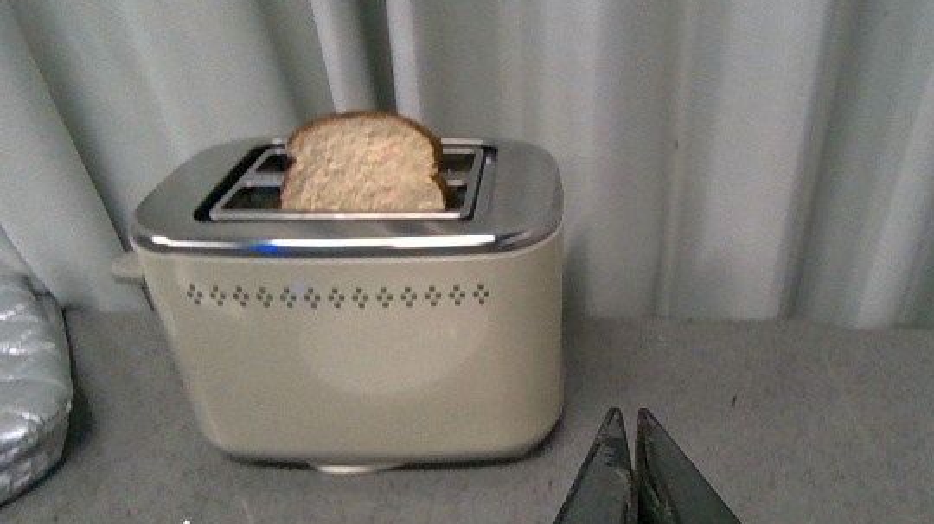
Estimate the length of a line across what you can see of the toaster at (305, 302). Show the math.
Real span ~ 23.5 cm
Endpoints: (153, 302), (561, 302)
Span in the image = 561 - 153 = 408 px
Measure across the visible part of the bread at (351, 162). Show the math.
Real span ~ 8.8 cm
Endpoints: (291, 162), (440, 162)
Span in the image = 440 - 291 = 149 px
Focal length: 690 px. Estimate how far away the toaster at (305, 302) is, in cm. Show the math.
Distance = focal length * real span / span in the image = 690 * 23.5 / 408 = 39.7 cm
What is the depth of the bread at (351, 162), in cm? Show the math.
Distance = focal length * real span / span in the image = 690 * 8.8 / 149 = 40.8 cm
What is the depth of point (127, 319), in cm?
61.7
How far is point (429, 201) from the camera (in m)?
0.41
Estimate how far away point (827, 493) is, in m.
0.44
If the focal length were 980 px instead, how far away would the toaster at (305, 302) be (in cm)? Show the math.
Distance = focal length * real span / span in the image = 980 * 23.5 / 408 = 56.4 cm
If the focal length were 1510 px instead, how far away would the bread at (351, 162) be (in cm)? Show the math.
Distance = focal length * real span / span in the image = 1510 * 8.8 / 149 = 89.2 cm
